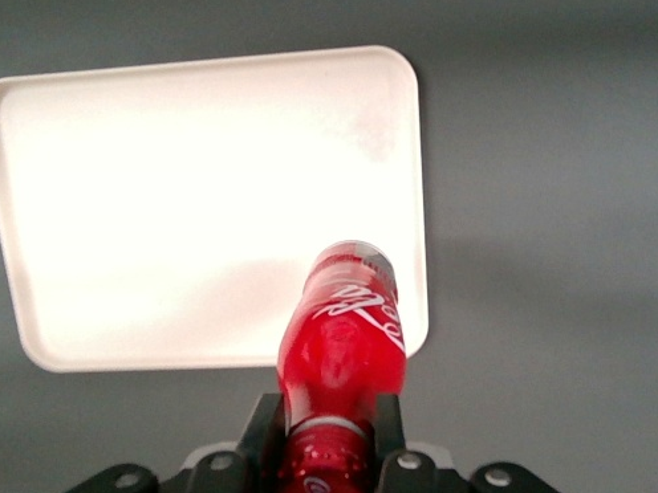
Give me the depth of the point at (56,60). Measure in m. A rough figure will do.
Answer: 0.44
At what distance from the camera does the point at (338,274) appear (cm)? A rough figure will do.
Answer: 23
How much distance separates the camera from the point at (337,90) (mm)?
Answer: 420
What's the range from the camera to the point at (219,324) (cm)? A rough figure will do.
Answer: 47
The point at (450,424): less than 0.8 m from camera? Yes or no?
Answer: yes
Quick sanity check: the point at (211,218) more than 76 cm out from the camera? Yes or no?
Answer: no
